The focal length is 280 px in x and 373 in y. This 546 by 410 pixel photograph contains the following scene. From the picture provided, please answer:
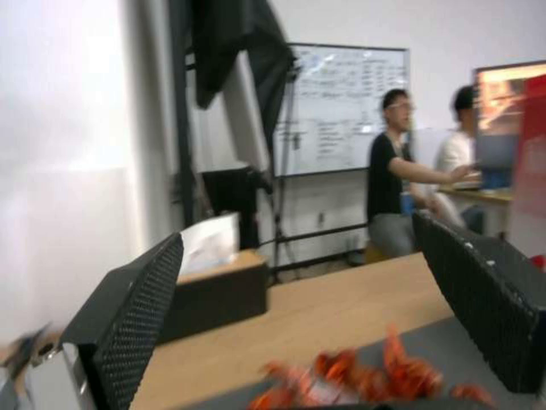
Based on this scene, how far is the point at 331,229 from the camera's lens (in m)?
2.931

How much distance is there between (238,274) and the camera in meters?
0.502

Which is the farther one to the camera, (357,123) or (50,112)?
(357,123)

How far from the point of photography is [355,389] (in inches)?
12.87

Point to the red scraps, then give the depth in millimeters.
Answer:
(369, 376), 337 millimeters

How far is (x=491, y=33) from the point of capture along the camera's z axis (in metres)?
2.993

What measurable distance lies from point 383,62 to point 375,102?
0.305 meters

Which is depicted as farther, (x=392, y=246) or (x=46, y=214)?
(x=392, y=246)

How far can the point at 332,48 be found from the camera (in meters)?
2.546

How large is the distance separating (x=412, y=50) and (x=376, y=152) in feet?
4.778

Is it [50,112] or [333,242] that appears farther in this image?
[333,242]

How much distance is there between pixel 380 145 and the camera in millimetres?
1924

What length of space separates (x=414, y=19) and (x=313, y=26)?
110.6cm

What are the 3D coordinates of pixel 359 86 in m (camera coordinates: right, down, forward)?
(0.833, -0.871, 2.647)

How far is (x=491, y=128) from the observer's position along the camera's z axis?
1264 millimetres

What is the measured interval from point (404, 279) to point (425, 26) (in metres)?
2.985

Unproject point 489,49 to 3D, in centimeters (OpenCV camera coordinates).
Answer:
(238.8, -130.2, 300.4)

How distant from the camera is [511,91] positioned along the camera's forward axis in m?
1.238
